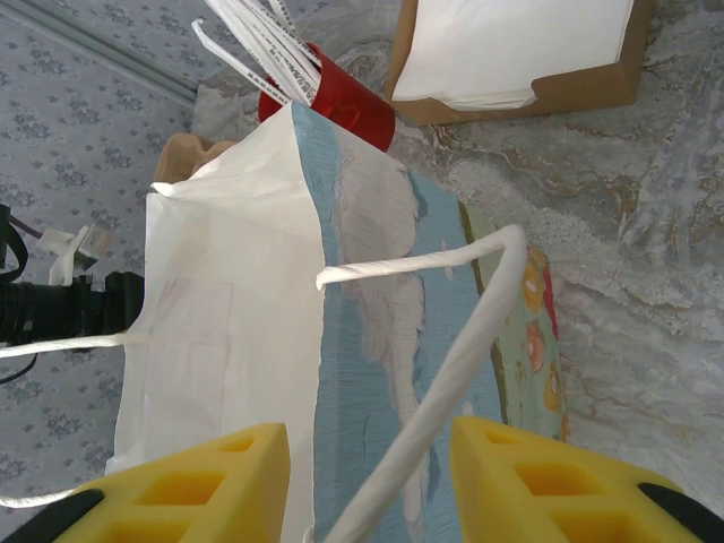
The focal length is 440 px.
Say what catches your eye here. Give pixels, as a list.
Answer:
- handle (453, 351)

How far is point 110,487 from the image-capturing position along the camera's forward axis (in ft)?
0.215

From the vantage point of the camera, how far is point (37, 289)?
419 millimetres

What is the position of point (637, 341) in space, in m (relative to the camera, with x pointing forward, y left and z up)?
(0.303, -0.189, -0.048)

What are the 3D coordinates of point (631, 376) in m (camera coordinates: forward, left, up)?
(0.301, -0.184, -0.072)

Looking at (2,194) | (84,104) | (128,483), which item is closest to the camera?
(128,483)

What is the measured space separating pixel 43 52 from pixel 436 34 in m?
0.675

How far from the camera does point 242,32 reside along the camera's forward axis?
42.8cm

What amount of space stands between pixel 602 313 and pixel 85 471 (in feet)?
2.674

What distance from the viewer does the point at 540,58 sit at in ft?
1.120

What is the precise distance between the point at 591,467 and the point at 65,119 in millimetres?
902

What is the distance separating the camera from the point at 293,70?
0.448m

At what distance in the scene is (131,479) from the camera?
6.8cm

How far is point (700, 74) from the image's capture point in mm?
309

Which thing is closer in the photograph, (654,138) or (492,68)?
(654,138)

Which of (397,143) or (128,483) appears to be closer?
(128,483)

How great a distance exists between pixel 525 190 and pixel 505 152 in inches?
1.73

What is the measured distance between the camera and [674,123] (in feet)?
1.026
